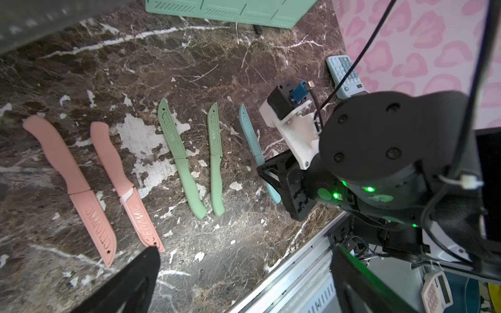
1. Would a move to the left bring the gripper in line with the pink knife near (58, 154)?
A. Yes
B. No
A
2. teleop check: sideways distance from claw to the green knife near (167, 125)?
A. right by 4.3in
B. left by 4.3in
B
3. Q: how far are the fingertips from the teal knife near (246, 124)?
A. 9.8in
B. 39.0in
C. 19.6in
A
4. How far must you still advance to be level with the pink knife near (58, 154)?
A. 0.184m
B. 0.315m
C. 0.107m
C
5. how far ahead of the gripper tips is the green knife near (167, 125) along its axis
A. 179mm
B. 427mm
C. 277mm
A
